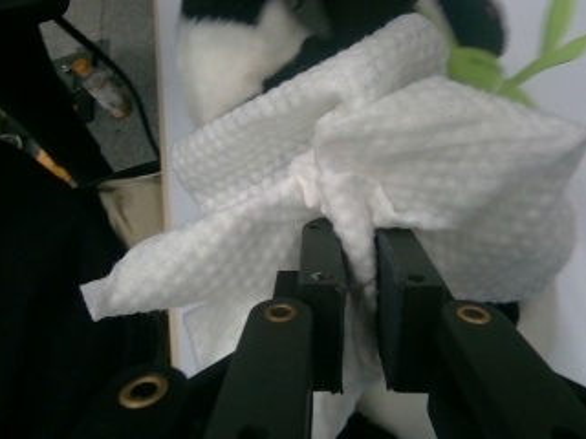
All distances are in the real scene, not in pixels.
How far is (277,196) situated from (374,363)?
4.6cm

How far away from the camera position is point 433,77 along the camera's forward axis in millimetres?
95

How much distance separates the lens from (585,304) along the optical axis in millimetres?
198

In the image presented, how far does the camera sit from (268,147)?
102mm

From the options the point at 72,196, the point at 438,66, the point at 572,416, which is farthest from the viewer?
the point at 72,196

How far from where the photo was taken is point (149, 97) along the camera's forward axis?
1265mm

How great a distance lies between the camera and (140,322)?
0.347 meters

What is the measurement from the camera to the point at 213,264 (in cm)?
9.8

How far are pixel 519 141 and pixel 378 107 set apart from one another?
31mm

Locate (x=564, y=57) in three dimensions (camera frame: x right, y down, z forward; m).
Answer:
(0.184, -0.110, 0.258)

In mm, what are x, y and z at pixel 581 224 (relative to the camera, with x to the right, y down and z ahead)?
(162, 3, 214)

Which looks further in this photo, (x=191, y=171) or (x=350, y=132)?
(x=191, y=171)

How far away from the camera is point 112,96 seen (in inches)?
46.89

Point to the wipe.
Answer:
(436, 156)

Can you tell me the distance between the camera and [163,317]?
0.368 meters

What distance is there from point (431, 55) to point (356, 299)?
6.1 centimetres

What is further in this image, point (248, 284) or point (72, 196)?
point (72, 196)

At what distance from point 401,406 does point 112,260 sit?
0.271 meters
